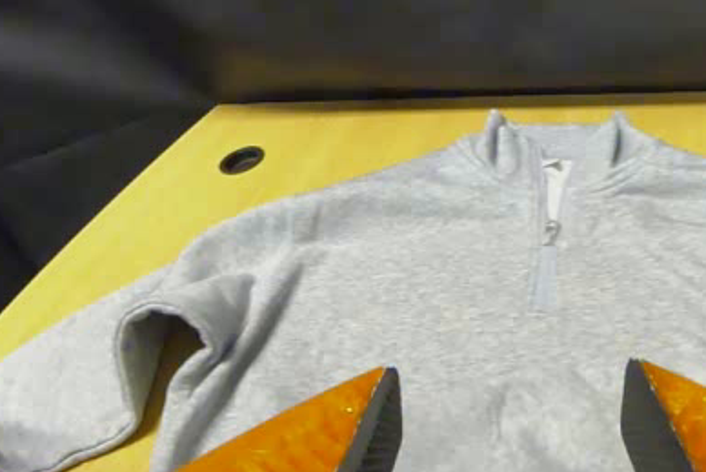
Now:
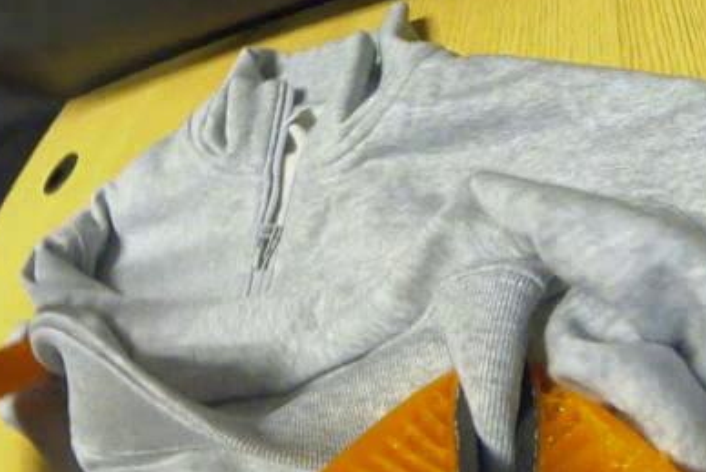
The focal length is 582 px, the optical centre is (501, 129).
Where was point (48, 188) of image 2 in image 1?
[226, 168]
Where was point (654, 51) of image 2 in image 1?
out of view
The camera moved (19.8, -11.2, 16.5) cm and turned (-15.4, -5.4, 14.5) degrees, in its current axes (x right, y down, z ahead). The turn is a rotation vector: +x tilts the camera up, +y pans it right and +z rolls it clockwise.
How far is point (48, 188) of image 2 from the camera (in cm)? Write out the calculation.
Match in image 1: (226, 168)
Lens distortion: too large to triangulate
Estimated depth ≈ 43.6 cm
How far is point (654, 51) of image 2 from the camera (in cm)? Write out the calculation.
Match in image 1: out of view, so can't triangulate
Estimated depth ≈ 26.2 cm
